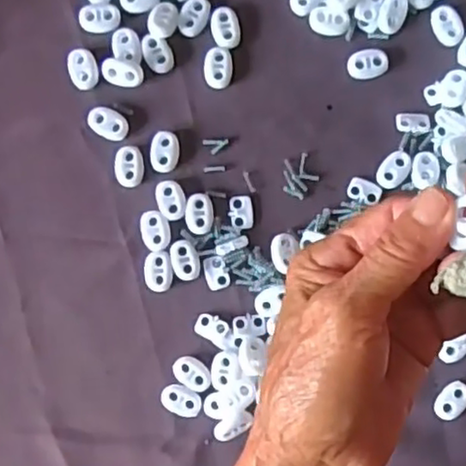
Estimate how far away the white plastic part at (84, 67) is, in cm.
37.2
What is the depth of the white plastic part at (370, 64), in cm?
37.3
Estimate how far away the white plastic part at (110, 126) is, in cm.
37.0
